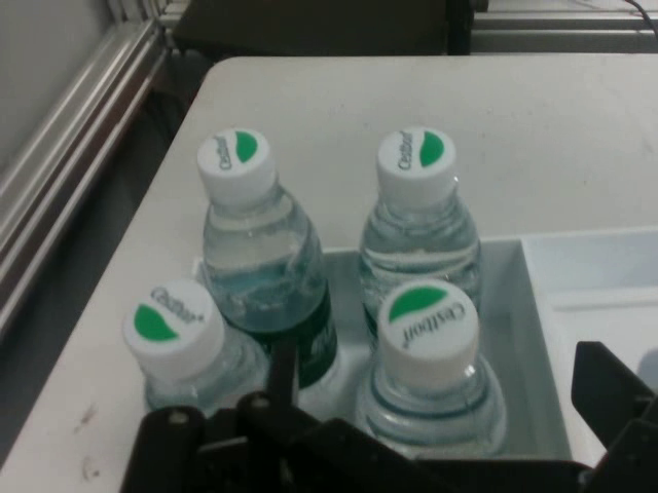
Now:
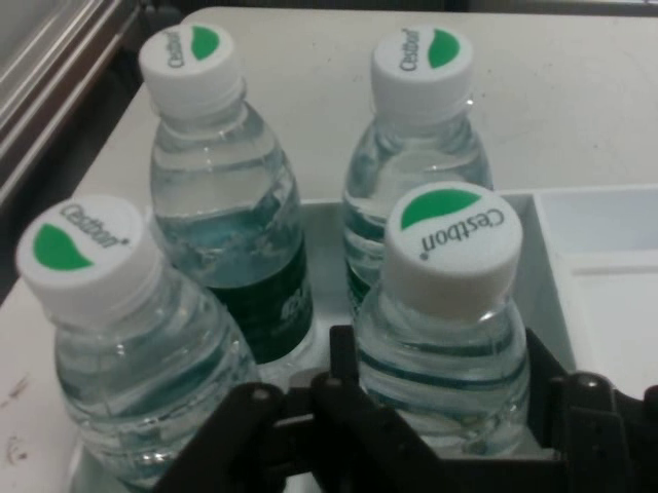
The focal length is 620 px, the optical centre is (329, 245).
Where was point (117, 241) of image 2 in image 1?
[195, 318]
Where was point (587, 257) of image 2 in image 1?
[566, 294]
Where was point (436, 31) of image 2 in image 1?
[426, 133]
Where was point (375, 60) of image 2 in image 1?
[379, 158]
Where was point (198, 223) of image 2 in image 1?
[243, 281]
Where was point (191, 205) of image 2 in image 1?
[237, 268]
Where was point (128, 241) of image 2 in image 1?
[202, 317]
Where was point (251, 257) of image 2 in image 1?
[285, 306]
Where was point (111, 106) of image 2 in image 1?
[142, 142]
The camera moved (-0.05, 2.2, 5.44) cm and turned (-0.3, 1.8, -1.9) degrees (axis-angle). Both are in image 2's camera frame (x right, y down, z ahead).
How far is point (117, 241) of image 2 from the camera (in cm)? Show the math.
In image 1: (195, 318)
Lens distortion: small
Without the rotation = (195, 318) rotated by (0.3, -1.8, 1.9) degrees = (172, 310)
Parallax in y = 310 - 241 = 69 px
Pixels from centre = 310 - 245 = 65 px
Depth = (focal length * move down - pixels from centre * move ahead) / parallax = (620 * 2.2 - 65 * 5.44) / 69 = (1364 - 353.6) / 69 = 1010.4 / 69 = 14.6 cm
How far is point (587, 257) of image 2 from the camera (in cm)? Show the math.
In image 1: (566, 294)
Lens distortion: small
Without the rotation = (566, 294) rotated by (0.3, -1.8, 1.9) degrees = (542, 298)
Parallax in x = 542 - 587 = -45 px
Pixels from centre = 542 - 329 = 213 px
Depth = (focal length * move right - pixels from centre * move ahead) / parallax = (620 * (-0.05) - 213 * 5.44) / (-45) = (-31 - 1158.72) / (-45) = -1189.72 / (-45) = 26.4 cm
